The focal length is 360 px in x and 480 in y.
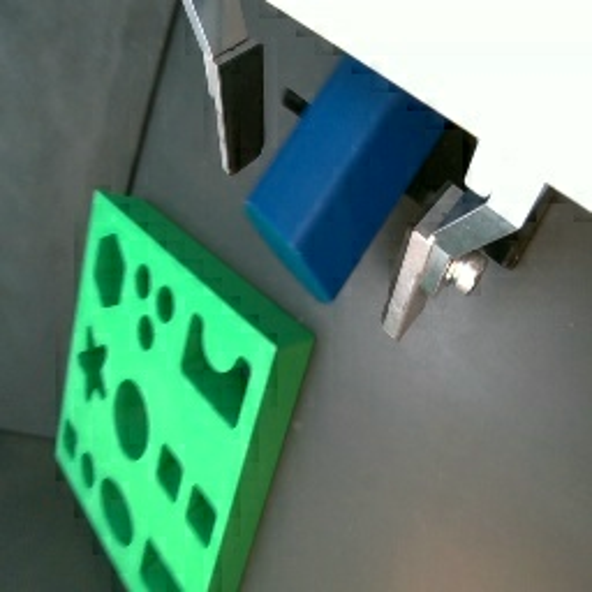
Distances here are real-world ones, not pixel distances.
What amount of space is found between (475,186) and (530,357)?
13.4 centimetres

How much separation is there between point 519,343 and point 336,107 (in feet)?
0.465

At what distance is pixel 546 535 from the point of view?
0.620ft

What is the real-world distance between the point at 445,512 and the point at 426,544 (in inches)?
0.83

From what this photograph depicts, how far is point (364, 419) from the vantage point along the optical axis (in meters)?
0.245

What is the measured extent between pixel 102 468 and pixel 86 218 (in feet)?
0.639

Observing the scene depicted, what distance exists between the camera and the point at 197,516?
28.1cm

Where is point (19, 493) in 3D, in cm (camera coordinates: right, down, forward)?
(-31.8, 17.3, 42.3)

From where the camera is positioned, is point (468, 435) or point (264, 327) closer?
point (468, 435)

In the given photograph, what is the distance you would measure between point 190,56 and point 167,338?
19.7 centimetres

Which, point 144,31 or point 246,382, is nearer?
point 246,382

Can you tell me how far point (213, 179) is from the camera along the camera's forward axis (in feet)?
1.045

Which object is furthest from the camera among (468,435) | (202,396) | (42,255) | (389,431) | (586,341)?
(42,255)

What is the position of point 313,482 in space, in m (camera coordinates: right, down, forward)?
(0.018, 0.102, 0.269)

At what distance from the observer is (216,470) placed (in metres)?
0.256

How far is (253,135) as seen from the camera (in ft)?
0.532

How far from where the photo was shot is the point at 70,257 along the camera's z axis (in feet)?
1.301

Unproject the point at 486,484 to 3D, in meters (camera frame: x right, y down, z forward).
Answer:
(0.113, 0.079, 0.204)

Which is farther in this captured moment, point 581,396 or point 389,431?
point 389,431

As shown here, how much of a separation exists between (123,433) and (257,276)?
170mm

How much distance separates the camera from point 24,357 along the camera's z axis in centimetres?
42.7

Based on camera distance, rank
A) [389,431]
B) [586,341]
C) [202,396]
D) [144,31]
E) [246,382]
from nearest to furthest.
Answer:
1. [586,341]
2. [389,431]
3. [202,396]
4. [246,382]
5. [144,31]

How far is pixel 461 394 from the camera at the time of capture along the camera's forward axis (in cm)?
21.1
